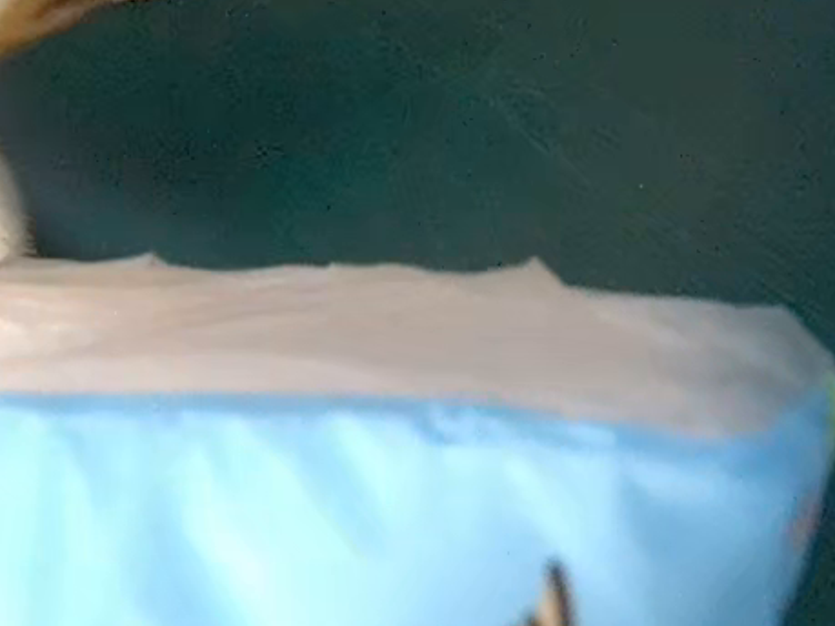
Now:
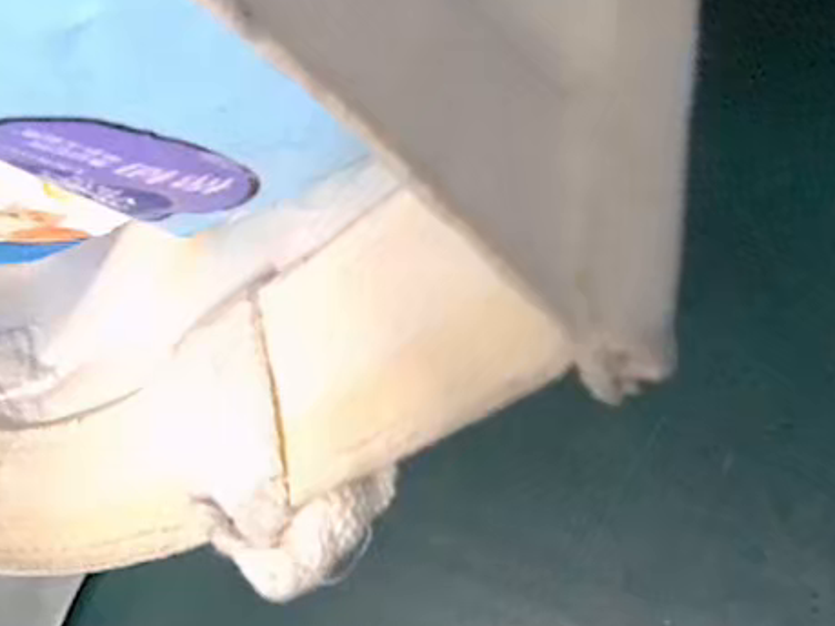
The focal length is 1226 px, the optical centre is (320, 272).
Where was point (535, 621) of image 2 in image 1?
out of view
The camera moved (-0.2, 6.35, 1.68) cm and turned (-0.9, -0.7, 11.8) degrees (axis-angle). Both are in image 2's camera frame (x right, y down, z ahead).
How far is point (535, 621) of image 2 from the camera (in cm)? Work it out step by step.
Same point in image 1: out of view, so can't triangulate
Depth ≈ 25.8 cm
